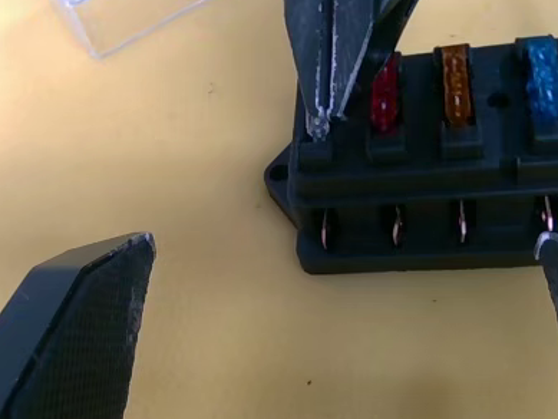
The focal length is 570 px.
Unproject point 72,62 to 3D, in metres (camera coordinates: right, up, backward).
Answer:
(-0.069, 0.049, -0.190)

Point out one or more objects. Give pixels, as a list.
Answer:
- mat (6, 122)

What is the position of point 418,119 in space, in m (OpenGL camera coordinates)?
(0.029, 0.019, -0.118)

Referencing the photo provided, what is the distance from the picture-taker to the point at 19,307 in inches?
2.74

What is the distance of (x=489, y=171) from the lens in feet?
0.374

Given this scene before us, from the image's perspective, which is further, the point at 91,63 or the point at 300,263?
the point at 91,63

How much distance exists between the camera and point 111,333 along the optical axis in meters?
0.080

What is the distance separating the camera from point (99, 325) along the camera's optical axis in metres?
0.076

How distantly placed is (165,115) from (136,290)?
88 mm

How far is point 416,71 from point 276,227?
52mm

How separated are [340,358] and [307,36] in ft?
0.226

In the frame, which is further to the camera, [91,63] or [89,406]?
[91,63]

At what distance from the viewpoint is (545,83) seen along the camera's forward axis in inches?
4.42

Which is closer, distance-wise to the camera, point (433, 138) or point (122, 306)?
point (122, 306)

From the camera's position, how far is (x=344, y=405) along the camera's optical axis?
0.119 m

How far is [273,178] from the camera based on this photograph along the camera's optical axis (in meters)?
0.148

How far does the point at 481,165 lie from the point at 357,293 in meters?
0.042

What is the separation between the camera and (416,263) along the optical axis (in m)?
0.130
